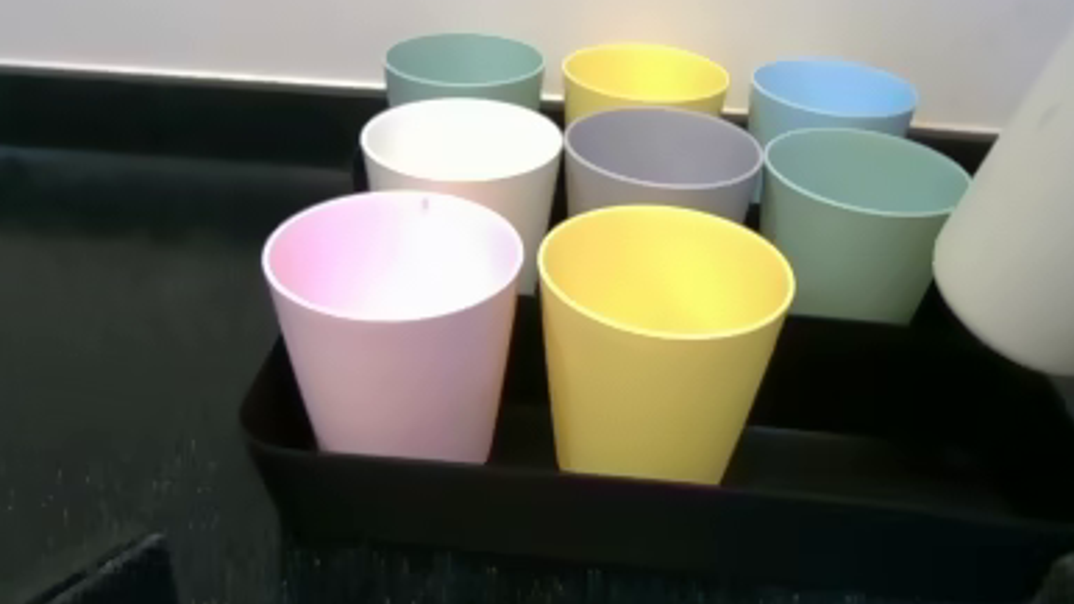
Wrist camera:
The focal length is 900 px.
Input: If a cloth is pulled across the picture starting from the left edge, which gets covered first: the green cup at x=858, y=182 or the pink cup at x=388, y=263?
Output: the pink cup
Input: After rotating the image 360 degrees, is the green cup at x=858, y=182 on the left or right of the pink cup at x=388, y=263?
Output: right
